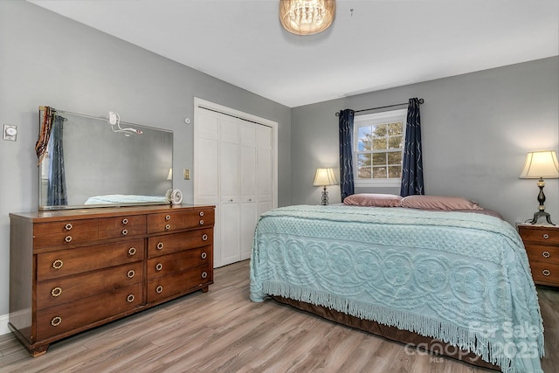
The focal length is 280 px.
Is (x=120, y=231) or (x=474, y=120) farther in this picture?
(x=474, y=120)

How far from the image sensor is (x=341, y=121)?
4.35m

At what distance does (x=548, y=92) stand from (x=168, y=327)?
14.7 feet

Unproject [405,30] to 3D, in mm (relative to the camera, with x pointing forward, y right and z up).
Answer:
(2533, 1151, 1426)

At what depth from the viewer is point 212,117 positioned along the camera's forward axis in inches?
144

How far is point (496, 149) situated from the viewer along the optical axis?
131 inches

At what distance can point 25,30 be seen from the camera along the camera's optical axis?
212 cm

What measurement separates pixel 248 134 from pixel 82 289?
2912 mm

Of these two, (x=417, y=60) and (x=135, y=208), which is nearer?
(x=135, y=208)

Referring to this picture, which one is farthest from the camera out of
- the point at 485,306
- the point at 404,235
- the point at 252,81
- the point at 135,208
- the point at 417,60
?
the point at 252,81

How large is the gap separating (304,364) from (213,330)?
756 millimetres

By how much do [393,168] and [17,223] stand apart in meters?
4.14

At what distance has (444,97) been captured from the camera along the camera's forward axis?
11.9ft

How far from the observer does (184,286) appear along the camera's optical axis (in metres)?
2.58

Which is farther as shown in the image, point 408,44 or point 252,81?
point 252,81

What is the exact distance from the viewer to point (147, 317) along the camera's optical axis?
7.45 ft

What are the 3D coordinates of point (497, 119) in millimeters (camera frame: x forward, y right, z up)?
(3322, 2606, 804)

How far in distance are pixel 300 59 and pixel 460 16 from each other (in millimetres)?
1515

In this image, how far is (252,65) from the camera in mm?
3273

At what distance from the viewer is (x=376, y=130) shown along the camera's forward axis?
425 centimetres

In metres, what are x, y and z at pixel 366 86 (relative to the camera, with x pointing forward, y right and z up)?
(4.01, 1.25, 1.44)

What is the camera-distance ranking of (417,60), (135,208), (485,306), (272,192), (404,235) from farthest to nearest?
(272,192) > (417,60) > (135,208) > (404,235) > (485,306)

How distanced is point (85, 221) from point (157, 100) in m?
1.59
